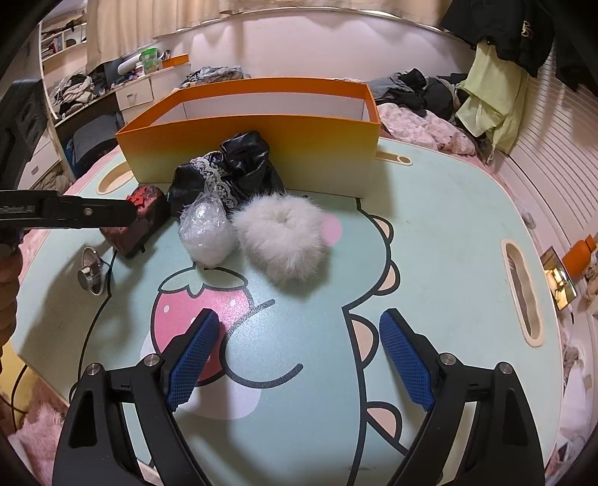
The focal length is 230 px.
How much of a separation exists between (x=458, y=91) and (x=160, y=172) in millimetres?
1253

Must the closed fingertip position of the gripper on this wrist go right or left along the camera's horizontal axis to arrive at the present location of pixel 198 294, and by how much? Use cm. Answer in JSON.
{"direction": "left", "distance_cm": 5.8}

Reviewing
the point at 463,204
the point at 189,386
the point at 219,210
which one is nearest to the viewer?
the point at 189,386

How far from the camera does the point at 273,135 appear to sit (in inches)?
5.47

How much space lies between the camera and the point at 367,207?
167 millimetres

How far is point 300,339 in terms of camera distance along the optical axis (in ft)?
0.351

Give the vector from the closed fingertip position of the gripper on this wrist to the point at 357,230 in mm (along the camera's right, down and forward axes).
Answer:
(40, -49, 22)

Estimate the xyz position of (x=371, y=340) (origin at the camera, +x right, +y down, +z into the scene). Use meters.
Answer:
(0.037, 0.045, 0.105)

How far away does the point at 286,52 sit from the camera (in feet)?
3.242

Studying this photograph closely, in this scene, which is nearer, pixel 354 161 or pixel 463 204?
pixel 354 161

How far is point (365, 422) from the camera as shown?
0.079m

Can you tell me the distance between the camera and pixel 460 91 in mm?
688

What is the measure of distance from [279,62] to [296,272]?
4.853 ft

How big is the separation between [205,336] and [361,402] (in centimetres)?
7.7

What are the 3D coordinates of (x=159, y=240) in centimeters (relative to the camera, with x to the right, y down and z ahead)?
(-10.3, -0.7, 15.1)

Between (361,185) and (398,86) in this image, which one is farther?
(398,86)

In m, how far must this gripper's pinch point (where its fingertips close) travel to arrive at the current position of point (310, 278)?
0.021

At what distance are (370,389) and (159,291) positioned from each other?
5.19 inches

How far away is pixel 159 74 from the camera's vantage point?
900mm

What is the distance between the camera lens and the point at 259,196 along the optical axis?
13.5 centimetres

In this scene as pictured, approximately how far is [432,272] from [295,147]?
0.401ft

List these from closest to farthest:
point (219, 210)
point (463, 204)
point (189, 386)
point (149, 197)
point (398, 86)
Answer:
point (189, 386)
point (219, 210)
point (149, 197)
point (463, 204)
point (398, 86)

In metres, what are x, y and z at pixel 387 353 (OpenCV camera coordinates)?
(0.045, 0.052, 0.100)

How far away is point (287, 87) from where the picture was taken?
0.209 m

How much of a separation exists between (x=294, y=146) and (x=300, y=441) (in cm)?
16.8

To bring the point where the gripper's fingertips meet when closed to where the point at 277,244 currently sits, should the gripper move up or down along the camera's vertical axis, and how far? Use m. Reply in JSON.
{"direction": "up", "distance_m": 0.039}

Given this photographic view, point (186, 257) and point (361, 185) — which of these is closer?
point (186, 257)
